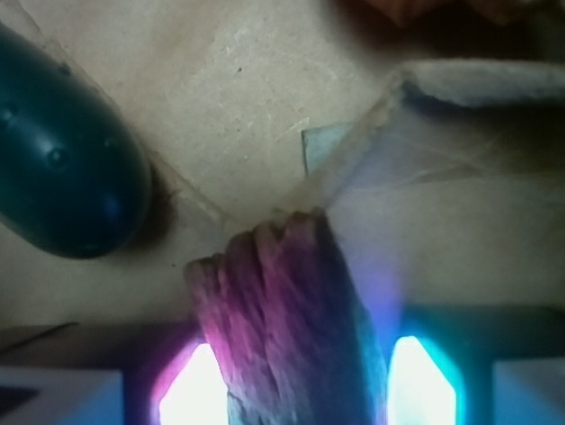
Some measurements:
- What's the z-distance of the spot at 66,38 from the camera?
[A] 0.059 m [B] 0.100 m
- [A] 0.059 m
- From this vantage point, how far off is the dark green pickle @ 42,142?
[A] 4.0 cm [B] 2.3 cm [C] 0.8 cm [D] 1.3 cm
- [A] 4.0 cm
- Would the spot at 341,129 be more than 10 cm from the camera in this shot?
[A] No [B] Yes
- [A] No
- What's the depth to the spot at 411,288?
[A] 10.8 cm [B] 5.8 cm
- [B] 5.8 cm
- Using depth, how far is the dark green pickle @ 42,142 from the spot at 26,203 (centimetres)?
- 0.7 cm
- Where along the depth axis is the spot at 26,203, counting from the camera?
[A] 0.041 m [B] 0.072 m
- [A] 0.041 m
